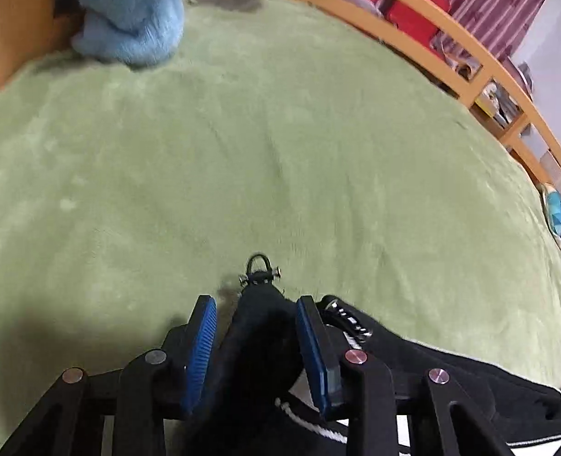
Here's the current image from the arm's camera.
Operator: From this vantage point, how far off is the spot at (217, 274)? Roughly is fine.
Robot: Roughly 6 inches.
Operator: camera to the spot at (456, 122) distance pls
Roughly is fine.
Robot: Roughly 25 inches.
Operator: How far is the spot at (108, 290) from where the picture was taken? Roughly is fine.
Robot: Roughly 5 inches.
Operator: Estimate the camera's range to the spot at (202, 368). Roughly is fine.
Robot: Roughly 3 inches.
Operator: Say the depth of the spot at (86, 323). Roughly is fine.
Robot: Roughly 4 inches.
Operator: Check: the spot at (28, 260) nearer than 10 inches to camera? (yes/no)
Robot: Yes.
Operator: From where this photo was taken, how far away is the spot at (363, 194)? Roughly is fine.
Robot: Roughly 10 inches.
